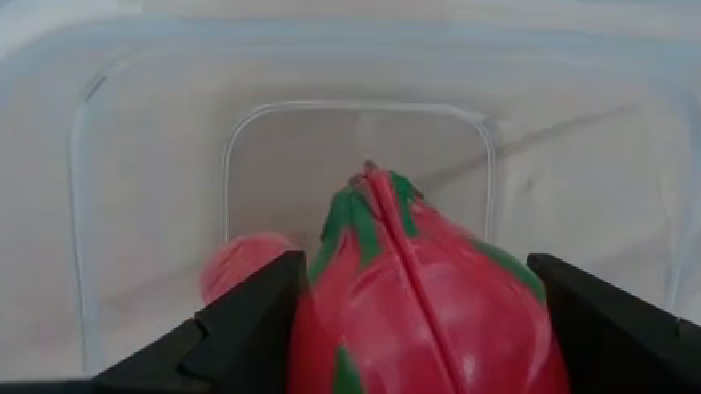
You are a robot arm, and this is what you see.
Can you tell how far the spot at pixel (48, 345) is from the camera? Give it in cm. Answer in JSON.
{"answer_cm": 15}
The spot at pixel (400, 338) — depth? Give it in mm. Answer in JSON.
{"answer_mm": 75}
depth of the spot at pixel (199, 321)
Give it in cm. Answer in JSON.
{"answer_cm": 8}
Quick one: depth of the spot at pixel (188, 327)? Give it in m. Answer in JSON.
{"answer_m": 0.07}
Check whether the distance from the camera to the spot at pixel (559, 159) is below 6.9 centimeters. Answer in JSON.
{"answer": false}
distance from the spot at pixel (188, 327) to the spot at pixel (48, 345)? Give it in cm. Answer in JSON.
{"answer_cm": 11}
